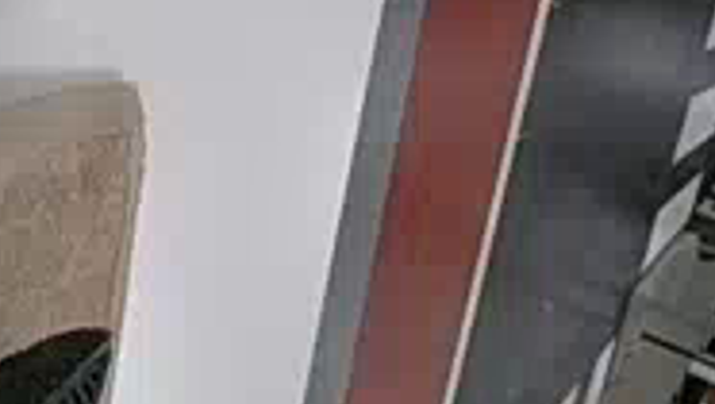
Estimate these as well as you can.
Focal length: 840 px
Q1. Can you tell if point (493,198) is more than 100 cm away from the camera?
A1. yes

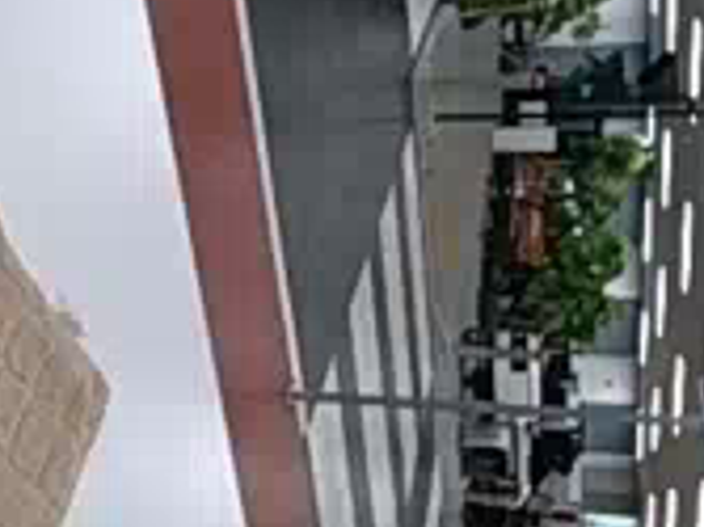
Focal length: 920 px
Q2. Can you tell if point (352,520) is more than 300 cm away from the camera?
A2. yes

